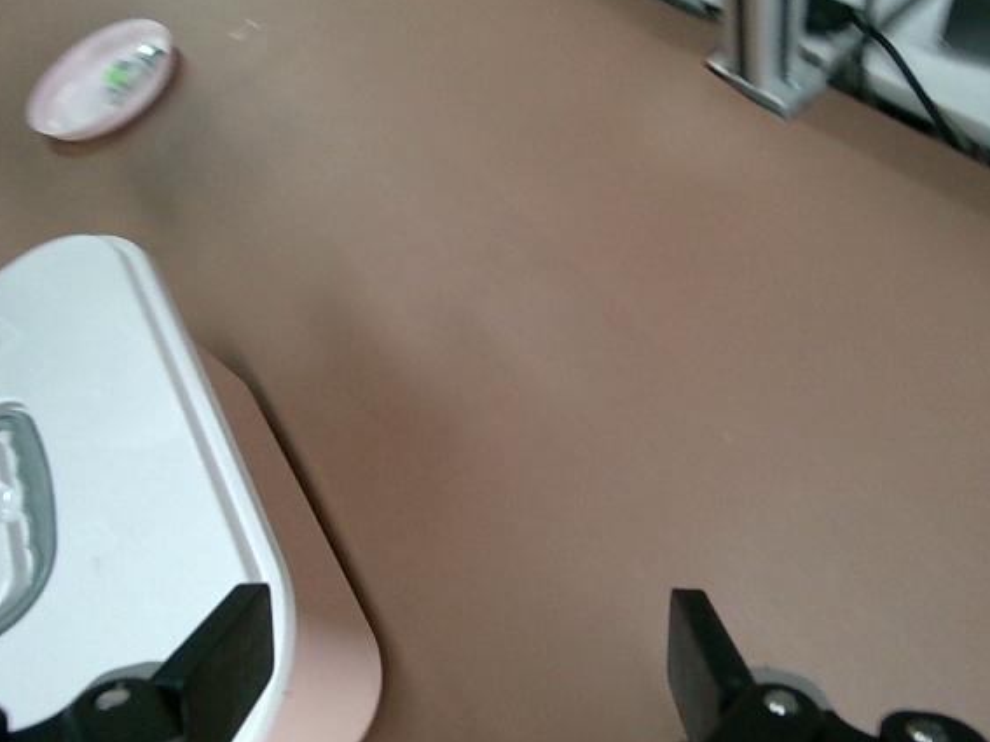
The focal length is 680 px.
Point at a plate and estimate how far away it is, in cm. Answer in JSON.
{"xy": [117, 70], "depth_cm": 76.1}
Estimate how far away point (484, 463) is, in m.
0.41
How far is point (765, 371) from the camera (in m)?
0.39
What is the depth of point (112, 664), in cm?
24.4
